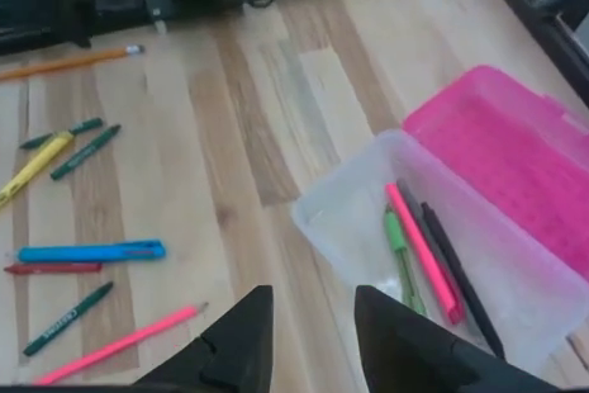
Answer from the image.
Along where the gripper points, the separation between its tips and the dark pen near 436,228 is 0.24 meters.
Along where the gripper points, the separation between its tips and the pink pen near 454,309 is 0.19 meters.
Along where the gripper points, the separation between its tips and the blue pen near 138,249 is 0.24 meters.
Along where the gripper points, the separation between its tips and the pink pencil near 189,312 is 0.21 meters.
